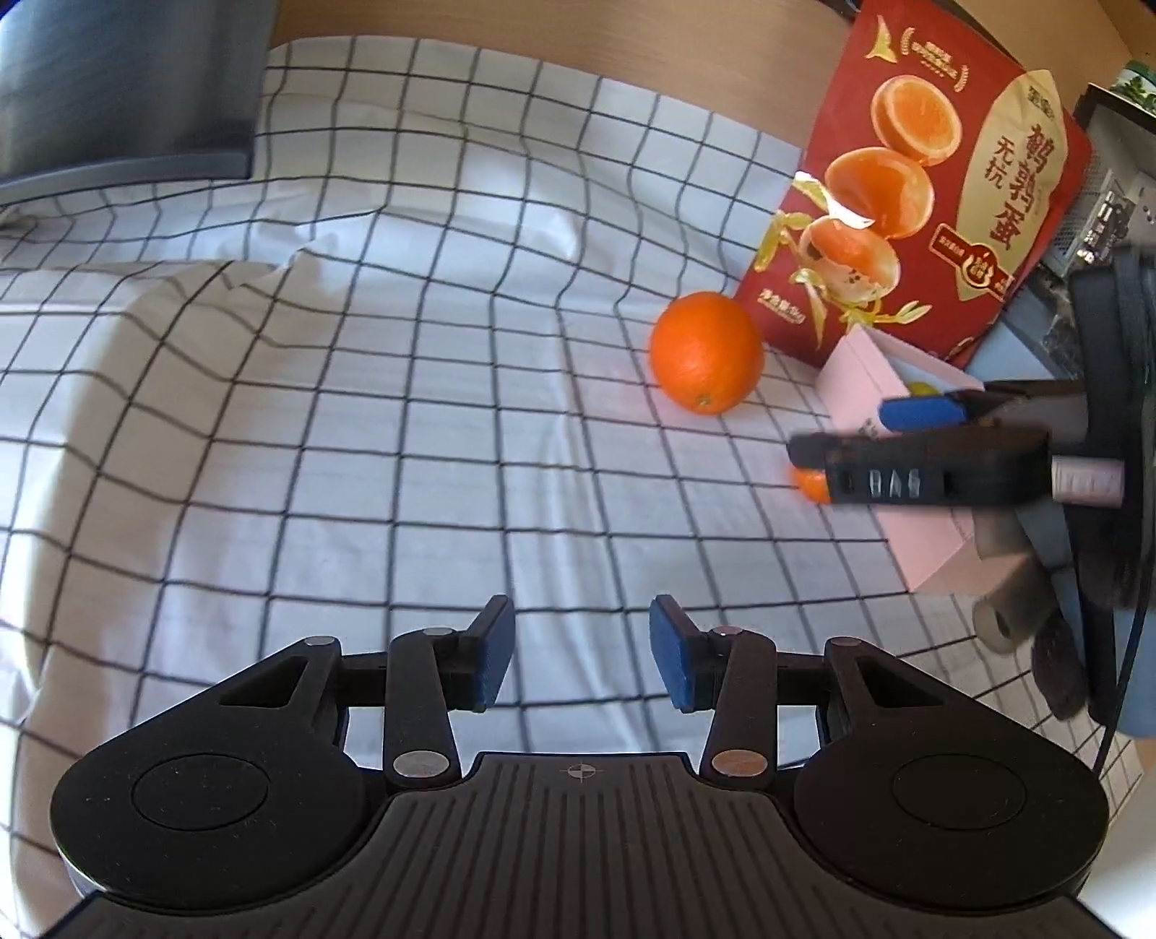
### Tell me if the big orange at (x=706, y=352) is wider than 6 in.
nope

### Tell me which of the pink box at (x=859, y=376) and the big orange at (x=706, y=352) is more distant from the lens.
the pink box

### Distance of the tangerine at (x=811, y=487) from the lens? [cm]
30 cm

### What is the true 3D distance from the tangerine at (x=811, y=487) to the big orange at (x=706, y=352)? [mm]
101 mm

